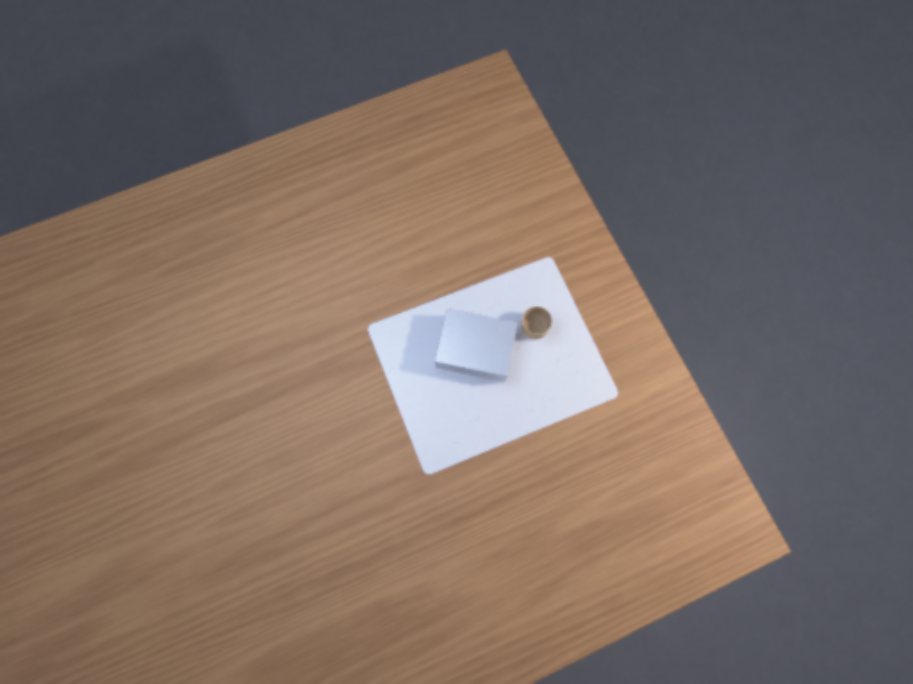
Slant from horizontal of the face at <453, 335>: 0 degrees
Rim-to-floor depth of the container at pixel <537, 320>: 29 millimetres
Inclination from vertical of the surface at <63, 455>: 90 degrees
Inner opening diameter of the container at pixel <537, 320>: 45 millimetres
